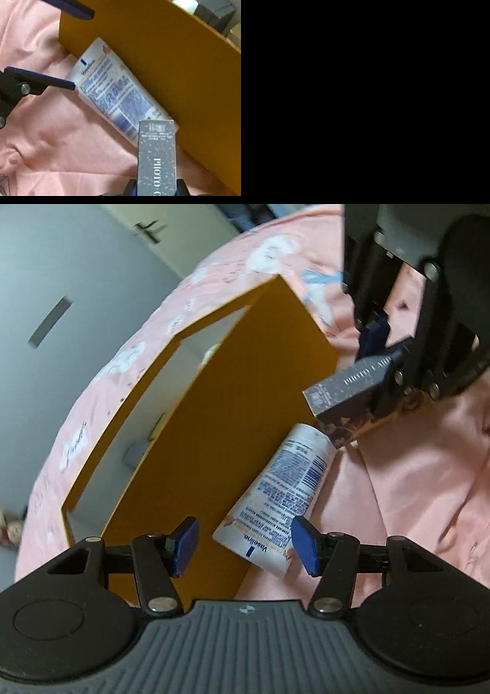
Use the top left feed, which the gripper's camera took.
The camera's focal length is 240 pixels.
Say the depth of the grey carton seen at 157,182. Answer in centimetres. 12 cm
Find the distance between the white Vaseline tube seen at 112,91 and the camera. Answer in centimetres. 21 cm
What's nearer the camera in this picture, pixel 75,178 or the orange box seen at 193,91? the orange box seen at 193,91
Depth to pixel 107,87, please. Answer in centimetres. 21 cm
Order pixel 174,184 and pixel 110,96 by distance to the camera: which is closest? pixel 174,184
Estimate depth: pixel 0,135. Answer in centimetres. 25 cm
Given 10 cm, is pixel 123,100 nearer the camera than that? no
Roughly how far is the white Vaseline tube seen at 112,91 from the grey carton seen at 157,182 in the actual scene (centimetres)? 10 cm
